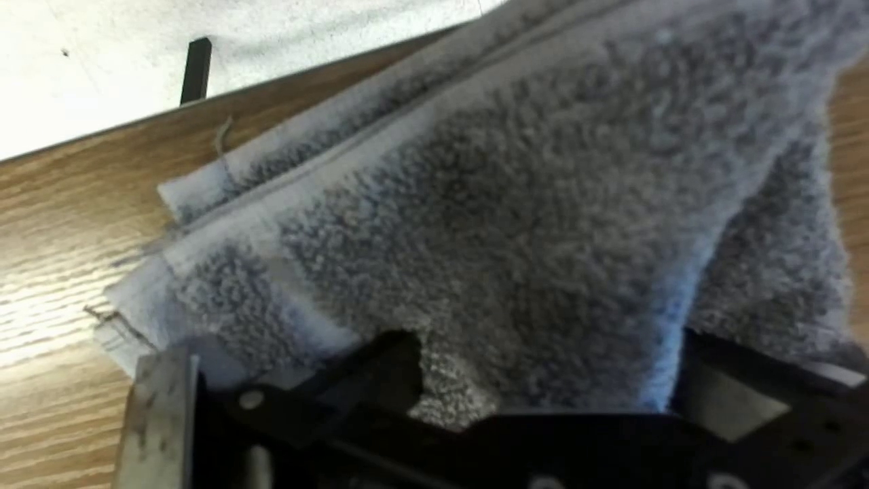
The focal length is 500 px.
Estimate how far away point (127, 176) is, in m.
0.116
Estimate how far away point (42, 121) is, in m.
0.788
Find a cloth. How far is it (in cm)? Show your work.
Location: (544, 202)
Opposite edges: (173, 213), (834, 213)
Apparent size = 834 - 173 = 661 px
Actual size: about 15.0 cm
Depth = focal length * actual size / apparent size = 500 * 15.0 / 661 = 11.3 cm
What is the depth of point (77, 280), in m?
0.127
